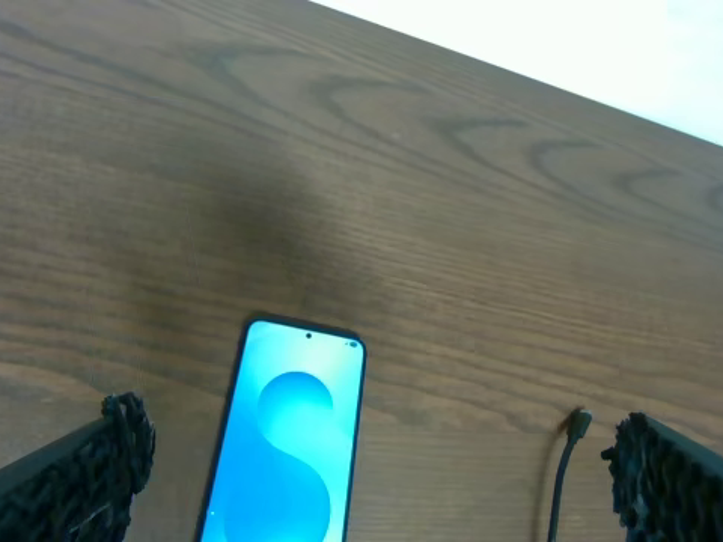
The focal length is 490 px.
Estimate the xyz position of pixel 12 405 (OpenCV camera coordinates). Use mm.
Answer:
(-169, 66, 243)

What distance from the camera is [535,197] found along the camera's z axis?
1.392ft

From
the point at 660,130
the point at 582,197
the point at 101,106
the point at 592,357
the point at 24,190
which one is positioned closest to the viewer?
the point at 24,190

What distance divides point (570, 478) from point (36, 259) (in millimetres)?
356

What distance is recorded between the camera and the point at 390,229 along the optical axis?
35.9cm

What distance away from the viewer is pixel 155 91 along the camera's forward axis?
0.339 meters

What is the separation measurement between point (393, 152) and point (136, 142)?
18.4cm

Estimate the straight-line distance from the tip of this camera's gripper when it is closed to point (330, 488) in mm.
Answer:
194

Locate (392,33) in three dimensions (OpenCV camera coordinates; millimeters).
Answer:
(28, -217, 445)

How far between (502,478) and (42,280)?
0.295m

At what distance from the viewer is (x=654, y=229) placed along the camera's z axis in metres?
0.466

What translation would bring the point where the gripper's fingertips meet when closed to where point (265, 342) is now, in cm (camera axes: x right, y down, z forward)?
(-5.9, 0.8, 19.3)

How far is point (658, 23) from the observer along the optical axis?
43.5 centimetres

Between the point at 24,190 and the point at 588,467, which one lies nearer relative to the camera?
the point at 24,190

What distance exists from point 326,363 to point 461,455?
10.6cm

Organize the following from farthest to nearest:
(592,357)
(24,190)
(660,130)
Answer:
(660,130) → (592,357) → (24,190)

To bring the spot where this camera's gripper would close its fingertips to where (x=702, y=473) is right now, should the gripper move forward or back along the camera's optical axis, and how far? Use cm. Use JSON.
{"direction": "back", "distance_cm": 2.4}

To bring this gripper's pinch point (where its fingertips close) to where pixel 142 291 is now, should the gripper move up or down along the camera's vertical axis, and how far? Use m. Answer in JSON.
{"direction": "up", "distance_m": 0.022}

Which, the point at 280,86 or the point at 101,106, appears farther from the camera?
the point at 280,86

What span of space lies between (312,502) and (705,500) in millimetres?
225

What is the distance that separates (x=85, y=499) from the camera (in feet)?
0.271

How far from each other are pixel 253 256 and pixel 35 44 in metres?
0.199

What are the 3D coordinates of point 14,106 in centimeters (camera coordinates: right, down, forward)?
(-21.0, -10.0, 30.3)

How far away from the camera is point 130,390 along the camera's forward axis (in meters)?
0.262

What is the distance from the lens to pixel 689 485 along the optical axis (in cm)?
7.4

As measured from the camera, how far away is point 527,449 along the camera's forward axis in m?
0.324
